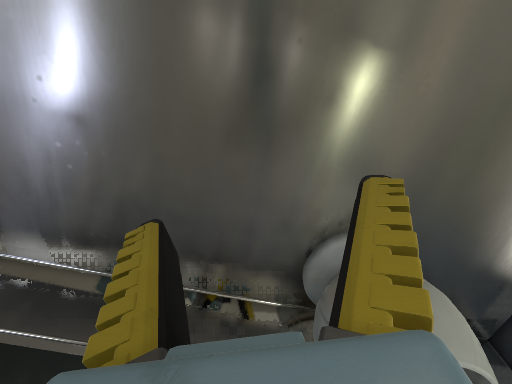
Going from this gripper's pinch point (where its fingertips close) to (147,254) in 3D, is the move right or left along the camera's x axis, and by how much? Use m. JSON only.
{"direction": "left", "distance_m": 0.050}

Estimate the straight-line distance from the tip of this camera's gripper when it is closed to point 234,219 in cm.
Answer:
17.1

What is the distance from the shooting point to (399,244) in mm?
76

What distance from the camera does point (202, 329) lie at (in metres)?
0.311

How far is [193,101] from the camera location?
248 millimetres

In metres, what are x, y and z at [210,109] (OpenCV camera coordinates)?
(-0.046, -0.084, 0.251)

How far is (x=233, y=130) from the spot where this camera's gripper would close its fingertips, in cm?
14.6

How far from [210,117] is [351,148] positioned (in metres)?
0.151

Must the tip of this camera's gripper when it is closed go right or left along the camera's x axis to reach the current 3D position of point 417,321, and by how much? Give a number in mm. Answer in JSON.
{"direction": "right", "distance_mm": 34}

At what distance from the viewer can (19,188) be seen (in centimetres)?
30.2

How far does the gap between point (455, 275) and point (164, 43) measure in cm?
44.0

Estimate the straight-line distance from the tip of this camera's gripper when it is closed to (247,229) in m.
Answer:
0.176

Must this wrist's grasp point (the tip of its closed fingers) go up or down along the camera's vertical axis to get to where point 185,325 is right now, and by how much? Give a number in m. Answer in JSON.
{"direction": "down", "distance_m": 0.036}

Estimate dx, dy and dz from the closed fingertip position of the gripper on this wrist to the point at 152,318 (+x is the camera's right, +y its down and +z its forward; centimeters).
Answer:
(-3.4, 2.3, -6.4)

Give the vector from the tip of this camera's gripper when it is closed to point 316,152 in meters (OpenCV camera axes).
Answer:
(0.062, -0.058, 0.126)

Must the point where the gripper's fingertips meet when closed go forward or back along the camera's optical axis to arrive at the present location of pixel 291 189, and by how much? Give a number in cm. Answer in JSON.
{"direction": "forward", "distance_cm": 14.6}

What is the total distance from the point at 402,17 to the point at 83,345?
45.1 cm

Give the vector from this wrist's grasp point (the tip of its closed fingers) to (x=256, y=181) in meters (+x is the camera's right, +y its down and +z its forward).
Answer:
(-0.002, -0.028, 0.144)

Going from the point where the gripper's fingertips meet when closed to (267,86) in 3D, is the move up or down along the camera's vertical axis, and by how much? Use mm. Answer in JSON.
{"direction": "up", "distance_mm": 118}

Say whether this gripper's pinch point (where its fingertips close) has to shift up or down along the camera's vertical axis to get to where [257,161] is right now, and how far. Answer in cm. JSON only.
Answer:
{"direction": "up", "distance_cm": 5.0}
